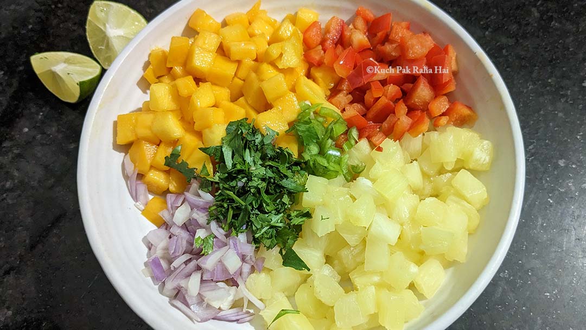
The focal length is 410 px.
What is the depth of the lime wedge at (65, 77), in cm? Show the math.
Edges: (32, 68), (101, 68)
Real size: about 4.8 cm
Size in pixels = 101 - 32 = 69 px
Distance from the camera = focal length * real size / size in pixels = 410 * 4.8 / 69 = 28.5 cm
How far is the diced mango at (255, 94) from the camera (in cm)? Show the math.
Edges: (249, 72), (263, 111)
Real size: about 2.4 cm
Size in pixels = sqrt((263 - 249)^2 + (111 - 72)^2) = 41 px
Distance from the camera = focal length * real size / size in pixels = 410 * 2.4 / 41 = 24.0 cm
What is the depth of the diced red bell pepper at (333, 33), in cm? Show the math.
Edges: (338, 17), (325, 50)
Real size: about 2.2 cm
Size in pixels = sqrt((338 - 325)^2 + (50 - 17)^2) = 35 px
Distance from the camera = focal length * real size / size in pixels = 410 * 2.2 / 35 = 25.8 cm
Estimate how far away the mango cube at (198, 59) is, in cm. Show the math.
Edges: (203, 48), (193, 76)
Real size: about 1.7 cm
Size in pixels = sqrt((203 - 193)^2 + (76 - 48)^2) = 30 px
Distance from the camera = focal length * real size / size in pixels = 410 * 1.7 / 30 = 23.2 cm
